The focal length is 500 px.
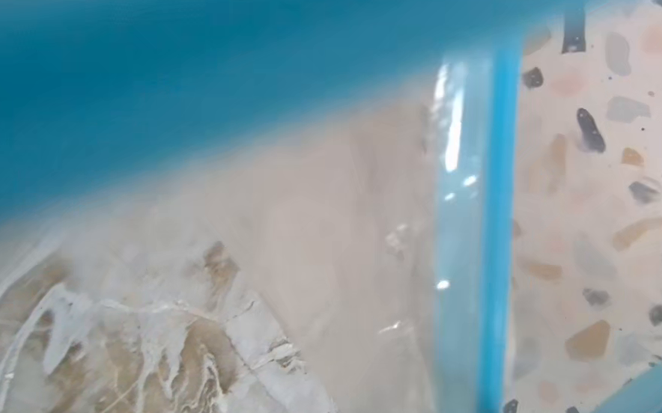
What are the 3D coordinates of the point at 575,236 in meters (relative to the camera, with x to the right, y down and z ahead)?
(0.279, 0.032, 0.539)

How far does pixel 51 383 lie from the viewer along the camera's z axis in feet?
0.682

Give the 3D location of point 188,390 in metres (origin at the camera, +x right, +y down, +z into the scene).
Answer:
(-0.065, 0.082, 0.260)

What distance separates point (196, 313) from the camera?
26.7 cm

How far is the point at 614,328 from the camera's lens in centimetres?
54.3

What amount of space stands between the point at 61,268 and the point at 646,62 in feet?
1.709

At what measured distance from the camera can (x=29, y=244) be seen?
20.3cm

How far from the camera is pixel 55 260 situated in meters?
0.211

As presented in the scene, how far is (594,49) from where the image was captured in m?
0.489

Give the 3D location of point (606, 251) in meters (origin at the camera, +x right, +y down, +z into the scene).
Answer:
(0.310, 0.048, 0.528)

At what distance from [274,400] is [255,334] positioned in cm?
4.2

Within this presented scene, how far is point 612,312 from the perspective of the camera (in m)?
0.540

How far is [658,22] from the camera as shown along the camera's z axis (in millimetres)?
455

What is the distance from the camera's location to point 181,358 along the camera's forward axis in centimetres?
25.8
